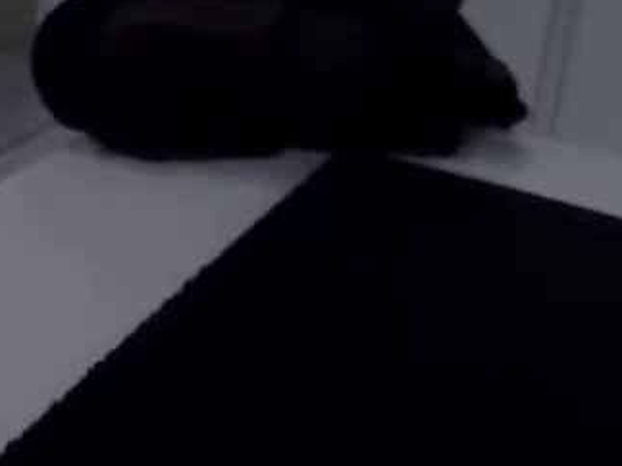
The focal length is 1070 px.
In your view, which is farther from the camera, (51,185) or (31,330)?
(51,185)

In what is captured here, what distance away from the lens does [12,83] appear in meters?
3.820

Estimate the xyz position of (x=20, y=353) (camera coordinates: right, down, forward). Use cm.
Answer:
(-16.1, 6.4, 56.5)

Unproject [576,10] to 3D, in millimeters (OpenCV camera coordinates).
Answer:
(910, -781, 3488)

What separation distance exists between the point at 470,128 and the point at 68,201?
1.622 feet

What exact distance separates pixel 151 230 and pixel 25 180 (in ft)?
0.446

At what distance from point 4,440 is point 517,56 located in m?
3.328

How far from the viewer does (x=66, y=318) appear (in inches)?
23.94

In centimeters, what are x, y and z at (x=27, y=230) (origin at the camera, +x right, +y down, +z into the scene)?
(-19.8, -0.4, 72.0)

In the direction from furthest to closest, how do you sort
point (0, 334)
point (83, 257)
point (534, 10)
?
point (534, 10) → point (83, 257) → point (0, 334)

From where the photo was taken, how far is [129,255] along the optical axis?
70.4cm

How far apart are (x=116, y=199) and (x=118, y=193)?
1.3cm

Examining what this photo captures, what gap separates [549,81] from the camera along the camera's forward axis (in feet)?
11.835

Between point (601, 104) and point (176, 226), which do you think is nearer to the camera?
point (176, 226)

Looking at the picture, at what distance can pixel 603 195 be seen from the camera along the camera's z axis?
0.979m

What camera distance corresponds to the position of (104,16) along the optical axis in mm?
864

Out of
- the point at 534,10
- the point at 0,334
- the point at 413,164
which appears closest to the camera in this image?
the point at 0,334

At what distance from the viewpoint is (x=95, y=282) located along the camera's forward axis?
2.163 ft

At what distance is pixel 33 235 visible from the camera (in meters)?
0.712

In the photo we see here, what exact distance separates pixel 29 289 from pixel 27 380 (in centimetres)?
10.6

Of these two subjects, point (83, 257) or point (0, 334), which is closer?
point (0, 334)

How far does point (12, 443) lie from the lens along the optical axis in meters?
0.466

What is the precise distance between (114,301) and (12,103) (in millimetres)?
3143
